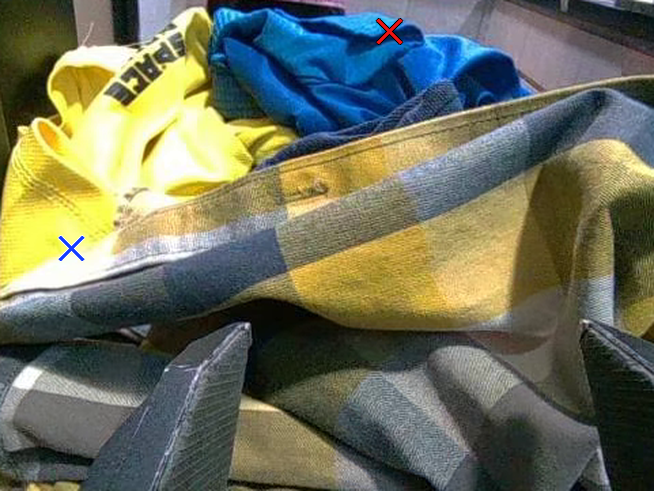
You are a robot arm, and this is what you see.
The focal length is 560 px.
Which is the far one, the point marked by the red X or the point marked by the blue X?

The point marked by the red X is the more distant one.

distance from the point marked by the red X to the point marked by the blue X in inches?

It's about 8.6 in.

